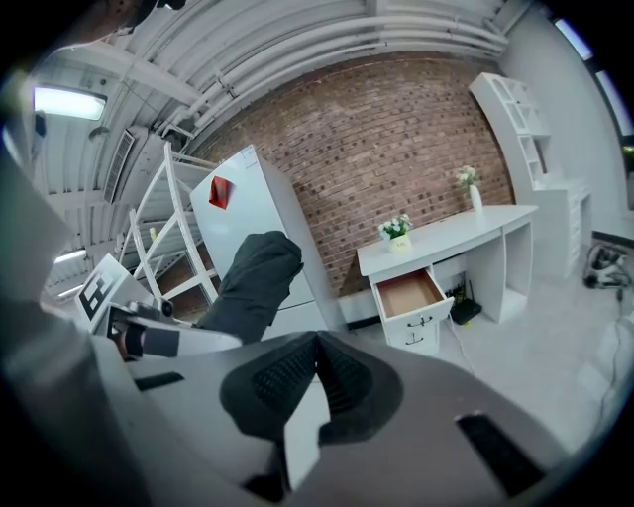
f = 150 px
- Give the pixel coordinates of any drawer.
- (x=408, y=292)
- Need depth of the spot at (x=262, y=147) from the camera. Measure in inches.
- The spot at (x=262, y=147) sits about 46.2 inches away.
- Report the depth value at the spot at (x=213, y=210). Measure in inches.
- Approximately 27.9 inches.
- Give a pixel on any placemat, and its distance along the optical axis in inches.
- No placemat in view, so I can't say.
